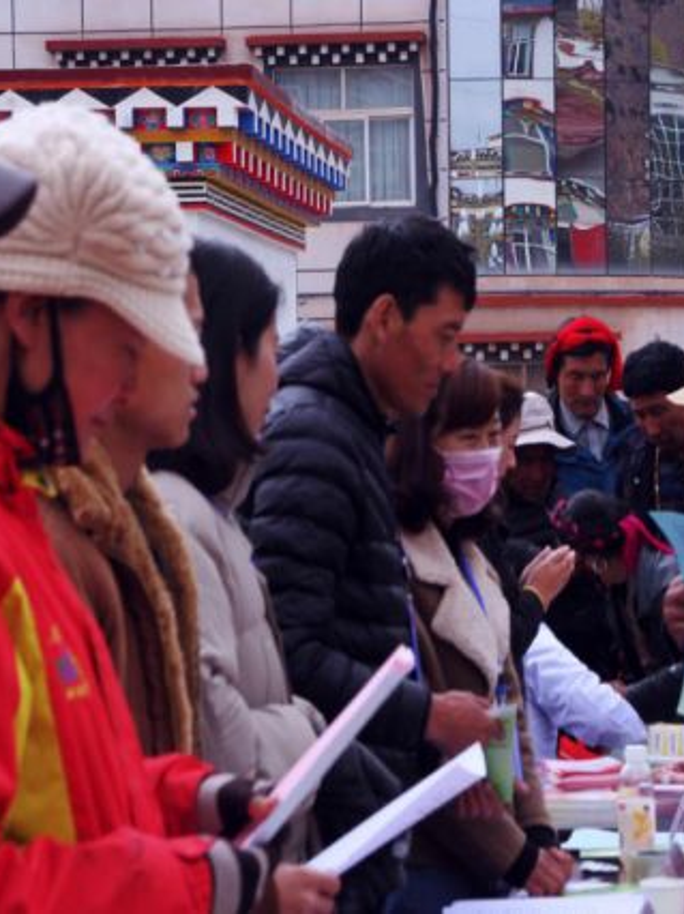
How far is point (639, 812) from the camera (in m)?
4.578
